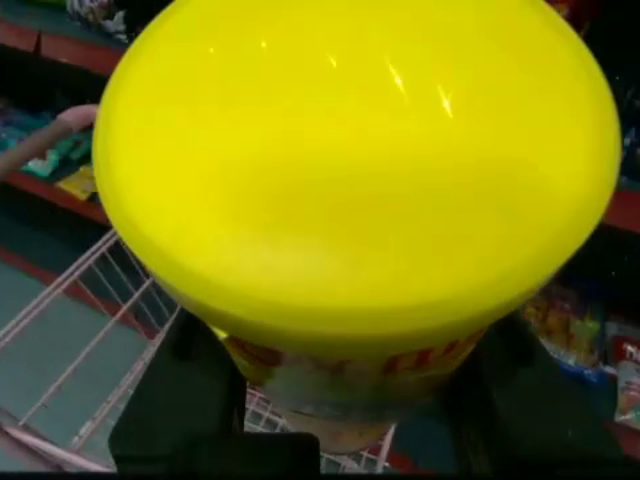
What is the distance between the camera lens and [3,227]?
1.580 m

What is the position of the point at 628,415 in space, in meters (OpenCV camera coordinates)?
(0.508, 0.289, 0.724)

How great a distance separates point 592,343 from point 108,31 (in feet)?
3.245

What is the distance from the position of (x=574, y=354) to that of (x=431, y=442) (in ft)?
1.447

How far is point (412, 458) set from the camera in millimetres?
1030

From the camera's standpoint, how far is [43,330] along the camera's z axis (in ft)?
4.597

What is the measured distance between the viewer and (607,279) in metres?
0.886

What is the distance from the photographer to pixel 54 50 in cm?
73.6

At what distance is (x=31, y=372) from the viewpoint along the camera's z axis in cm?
131.4

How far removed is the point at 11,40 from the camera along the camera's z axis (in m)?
0.761

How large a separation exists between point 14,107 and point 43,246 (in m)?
0.497

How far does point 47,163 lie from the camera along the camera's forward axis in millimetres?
1093

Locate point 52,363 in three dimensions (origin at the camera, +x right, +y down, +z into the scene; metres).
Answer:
(-0.849, 0.393, 1.337)

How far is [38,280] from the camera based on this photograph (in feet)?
4.834

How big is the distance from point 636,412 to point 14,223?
190.5 cm

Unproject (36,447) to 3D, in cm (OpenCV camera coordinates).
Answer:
(-28.7, 21.1, 42.5)
